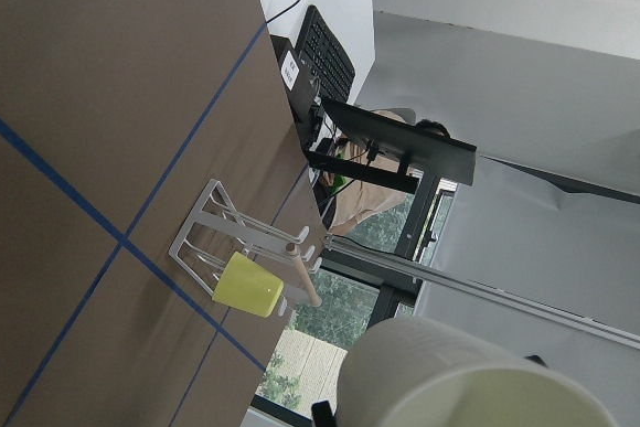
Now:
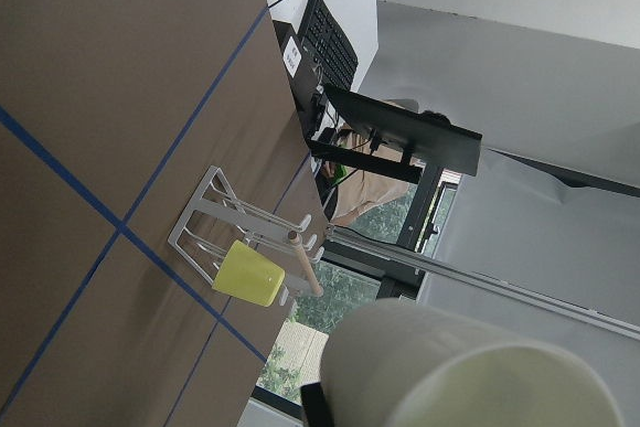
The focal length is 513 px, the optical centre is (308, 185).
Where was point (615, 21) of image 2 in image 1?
[609, 31]
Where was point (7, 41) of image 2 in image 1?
[15, 64]
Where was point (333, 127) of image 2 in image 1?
[331, 137]
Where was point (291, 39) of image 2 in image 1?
[289, 53]
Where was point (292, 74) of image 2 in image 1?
[290, 87]
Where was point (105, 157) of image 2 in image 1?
[108, 172]
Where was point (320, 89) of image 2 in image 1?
[318, 101]
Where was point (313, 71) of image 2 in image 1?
[311, 83]
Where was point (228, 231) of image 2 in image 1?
[228, 242]
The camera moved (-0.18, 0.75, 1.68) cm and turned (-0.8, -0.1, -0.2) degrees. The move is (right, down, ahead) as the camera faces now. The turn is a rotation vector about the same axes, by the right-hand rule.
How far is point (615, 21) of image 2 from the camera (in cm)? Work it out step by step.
Match in image 1: (609, 31)
Lens distortion: small
Corrected for the turn = (609, 31) rotated by (0.8, 0.1, 0.2) degrees = (612, 24)
Shift in x = 612 - 615 = -3 px, too small to triangulate
Depth ≈ 207.2 cm
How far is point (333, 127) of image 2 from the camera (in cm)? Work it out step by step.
Match in image 1: (331, 137)
Lens distortion: small
Corrected for the turn = (331, 137) rotated by (0.8, 0.1, 0.2) degrees = (332, 130)
Shift in y = 130 - 127 = 3 px, too small to triangulate
Depth ≈ 152.8 cm
